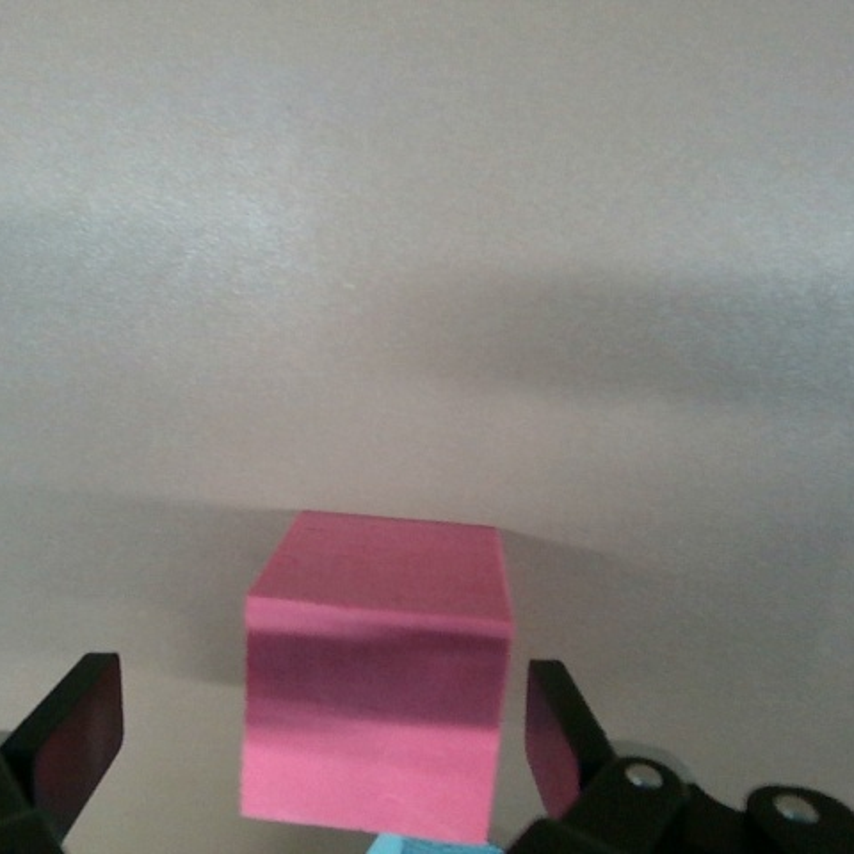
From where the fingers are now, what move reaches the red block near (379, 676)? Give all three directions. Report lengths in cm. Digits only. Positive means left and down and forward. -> -1.3, -0.9, -1.0
